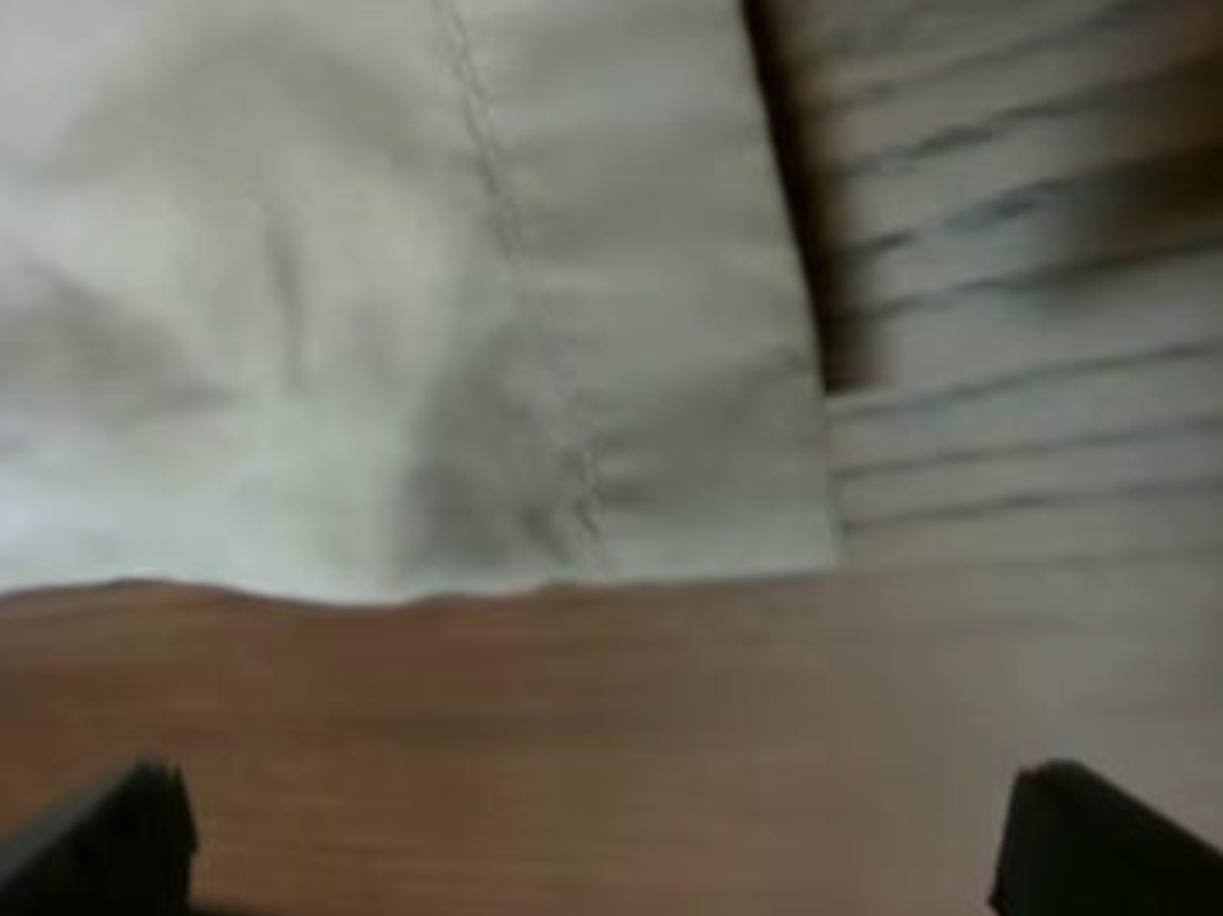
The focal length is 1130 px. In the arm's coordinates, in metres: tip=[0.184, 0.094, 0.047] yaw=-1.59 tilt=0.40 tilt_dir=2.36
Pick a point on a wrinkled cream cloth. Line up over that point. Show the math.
Wrinkled cream cloth: at (139, 191)
Where the gripper would land: (715, 445)
Offset right in the picture ~ -0.075 m
Offset up in the picture ~ 0.018 m
Picture right, in the arm's axes = (cos(yaw), sin(yaw)) = (cos(-1.59), sin(-1.59)) = (-0.019, -1.000)
Picture up, in the arm's axes = (-sin(yaw), cos(yaw)) = (1.000, -0.019)
Move = offset right * picture right + offset up * picture up = -0.075 * (-0.019, -1.000) + 0.018 * (1.000, -0.019) = (0.019, 0.075) m
Target = tip + move = (0.184, 0.094) + (0.019, 0.075) = (0.203, 0.169) m
Distance to move = sqrt(0.019**2 + 0.075**2) = 0.077 m
Lined up to begin with (within 0.02 m)? 0.077 >= 0.02, so no
